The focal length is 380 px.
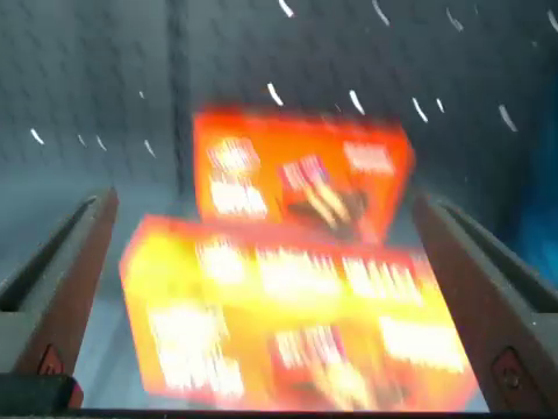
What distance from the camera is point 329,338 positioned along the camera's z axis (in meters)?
0.24

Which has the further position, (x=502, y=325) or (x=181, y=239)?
(x=181, y=239)

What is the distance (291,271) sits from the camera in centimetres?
23.2

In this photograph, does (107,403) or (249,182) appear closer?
(107,403)

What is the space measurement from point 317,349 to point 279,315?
0.125ft

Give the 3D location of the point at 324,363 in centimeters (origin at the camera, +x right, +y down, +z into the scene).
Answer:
(3.0, 10.3, 25.7)

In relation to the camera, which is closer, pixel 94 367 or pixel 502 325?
pixel 502 325

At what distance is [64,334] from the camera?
0.08m

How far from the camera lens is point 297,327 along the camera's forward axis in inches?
9.49

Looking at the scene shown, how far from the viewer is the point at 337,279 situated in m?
0.23

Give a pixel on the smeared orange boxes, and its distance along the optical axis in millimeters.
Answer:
(299, 291), 229 millimeters

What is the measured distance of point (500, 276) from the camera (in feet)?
0.29

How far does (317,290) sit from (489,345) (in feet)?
0.47

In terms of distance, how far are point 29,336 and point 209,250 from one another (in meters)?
0.17

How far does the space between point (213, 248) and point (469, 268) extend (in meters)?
0.17

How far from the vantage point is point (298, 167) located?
37.9 cm

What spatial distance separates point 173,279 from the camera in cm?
22.2

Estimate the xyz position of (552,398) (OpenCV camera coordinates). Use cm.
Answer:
(4.7, 3.3, 7.1)
